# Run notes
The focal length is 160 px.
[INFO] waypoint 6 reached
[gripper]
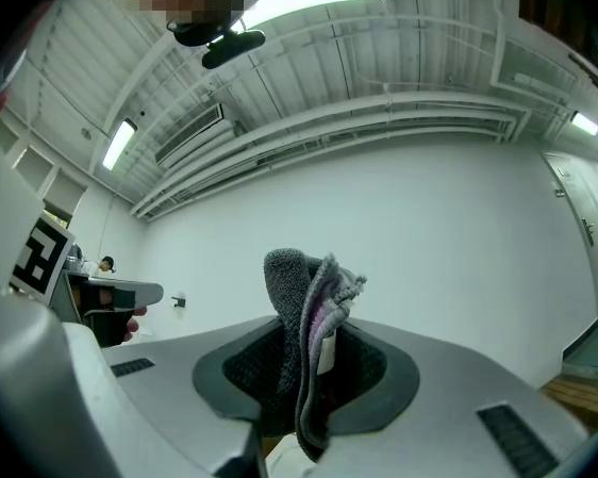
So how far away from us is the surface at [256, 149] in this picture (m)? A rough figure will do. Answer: 1.5 m
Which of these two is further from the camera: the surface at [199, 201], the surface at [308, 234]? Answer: The surface at [199, 201]
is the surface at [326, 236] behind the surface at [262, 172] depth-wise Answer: No
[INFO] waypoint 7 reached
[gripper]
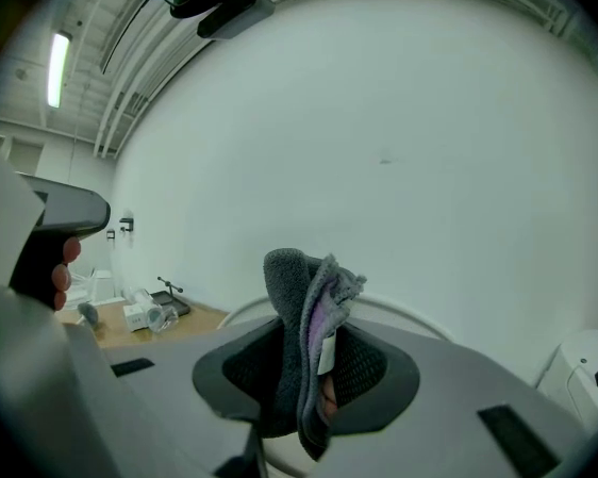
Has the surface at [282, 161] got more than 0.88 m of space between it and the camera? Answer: No
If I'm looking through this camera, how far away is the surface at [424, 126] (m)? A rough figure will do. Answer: 0.3 m
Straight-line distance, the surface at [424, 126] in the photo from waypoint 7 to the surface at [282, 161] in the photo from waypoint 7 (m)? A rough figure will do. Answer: 0.4 m
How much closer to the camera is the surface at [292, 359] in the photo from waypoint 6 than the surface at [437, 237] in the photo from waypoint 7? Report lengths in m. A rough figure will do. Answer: 0.2 m
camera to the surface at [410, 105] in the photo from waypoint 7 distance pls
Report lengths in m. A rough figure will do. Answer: 0.3 m
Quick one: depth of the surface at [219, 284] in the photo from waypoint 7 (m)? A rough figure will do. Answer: 0.5 m
